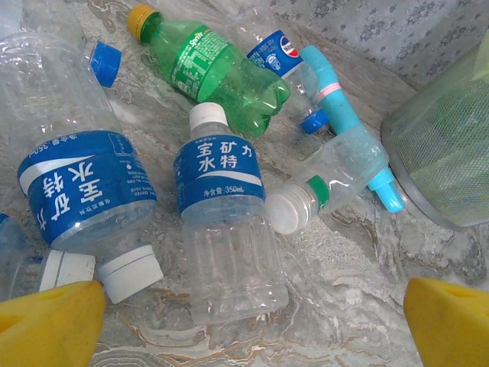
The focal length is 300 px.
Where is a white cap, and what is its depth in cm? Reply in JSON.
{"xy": [134, 271], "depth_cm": 15.7}
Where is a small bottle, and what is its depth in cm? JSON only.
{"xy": [230, 242], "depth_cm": 17.9}
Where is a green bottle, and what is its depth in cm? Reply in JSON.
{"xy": [199, 63], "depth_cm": 25.2}
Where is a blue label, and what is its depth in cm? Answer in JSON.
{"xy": [80, 175], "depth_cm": 14.8}
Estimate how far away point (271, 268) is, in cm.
18.5
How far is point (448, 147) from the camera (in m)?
0.365
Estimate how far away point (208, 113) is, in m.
0.233
